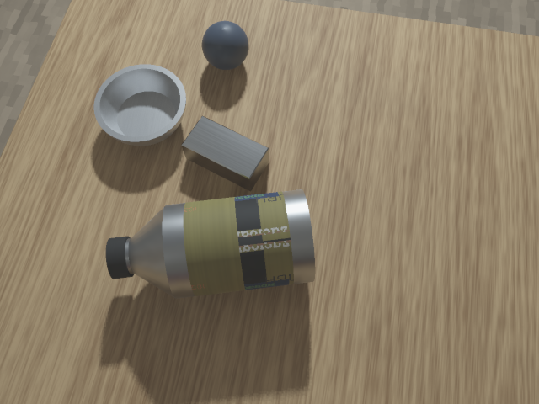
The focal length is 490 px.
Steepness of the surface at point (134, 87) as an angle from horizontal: 61°
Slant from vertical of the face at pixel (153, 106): 90°
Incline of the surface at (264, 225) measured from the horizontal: 2°
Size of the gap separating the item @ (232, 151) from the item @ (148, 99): 1.4 cm
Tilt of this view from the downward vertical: 23°
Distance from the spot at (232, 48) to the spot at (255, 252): 19.8 cm
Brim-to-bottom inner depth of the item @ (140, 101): 2.2 cm
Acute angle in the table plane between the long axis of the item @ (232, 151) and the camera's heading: 60°
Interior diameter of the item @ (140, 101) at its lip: 6.9 cm
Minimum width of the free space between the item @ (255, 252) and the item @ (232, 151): 2.2 cm
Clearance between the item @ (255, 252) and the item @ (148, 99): 6.8 cm
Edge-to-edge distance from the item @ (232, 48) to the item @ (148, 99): 3.5 cm
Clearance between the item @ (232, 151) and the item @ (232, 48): 5.7 cm
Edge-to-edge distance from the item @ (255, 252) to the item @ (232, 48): 13.9 cm
